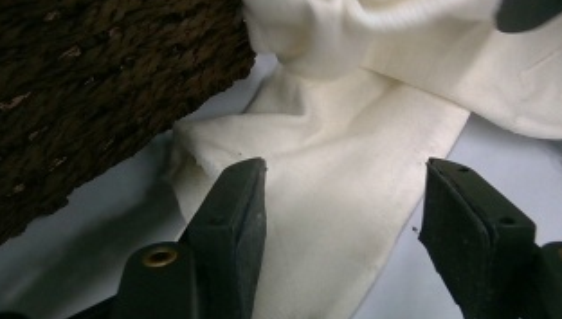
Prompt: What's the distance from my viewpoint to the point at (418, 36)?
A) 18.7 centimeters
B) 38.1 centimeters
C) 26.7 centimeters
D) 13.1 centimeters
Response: D

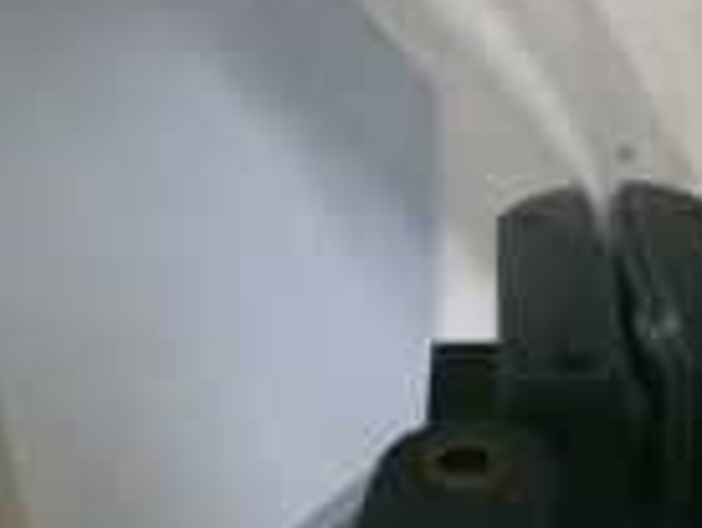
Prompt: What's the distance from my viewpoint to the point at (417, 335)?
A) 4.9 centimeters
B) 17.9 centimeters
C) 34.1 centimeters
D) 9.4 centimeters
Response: B

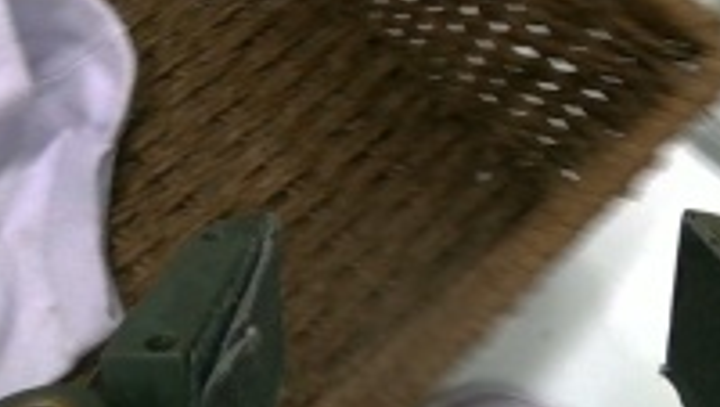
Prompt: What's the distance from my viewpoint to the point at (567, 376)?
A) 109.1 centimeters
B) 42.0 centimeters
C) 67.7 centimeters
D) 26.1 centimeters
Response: D

